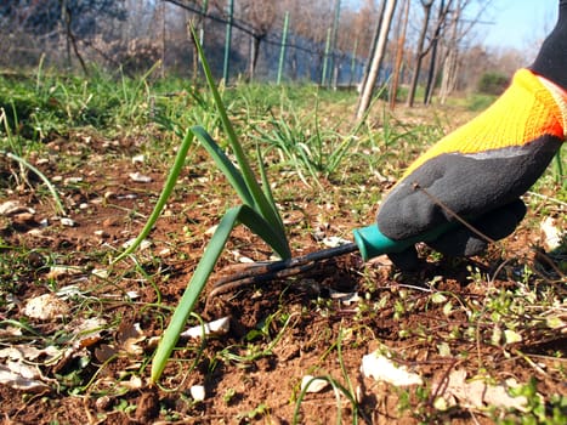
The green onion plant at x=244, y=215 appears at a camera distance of 46 centimetres.
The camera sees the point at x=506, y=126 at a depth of 41 centimetres.
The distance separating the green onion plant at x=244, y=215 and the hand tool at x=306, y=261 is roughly 6 centimetres.
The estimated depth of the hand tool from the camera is 48 centimetres.
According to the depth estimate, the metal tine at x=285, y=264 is 49 centimetres from the camera.
